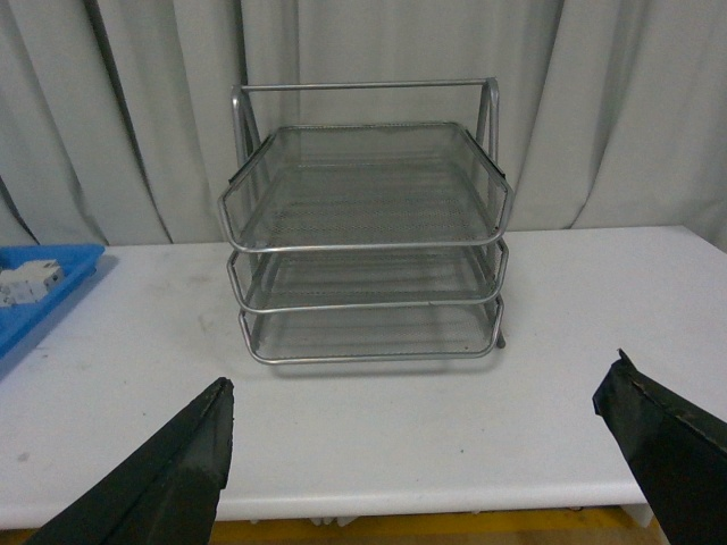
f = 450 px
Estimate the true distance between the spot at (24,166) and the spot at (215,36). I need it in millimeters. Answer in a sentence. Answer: The spot at (215,36) lies at a distance from the spot at (24,166) of about 345 mm.
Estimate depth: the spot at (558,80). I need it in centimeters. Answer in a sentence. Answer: The spot at (558,80) appears at a camera distance of 60.5 cm.
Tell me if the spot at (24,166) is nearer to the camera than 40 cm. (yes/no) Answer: No.
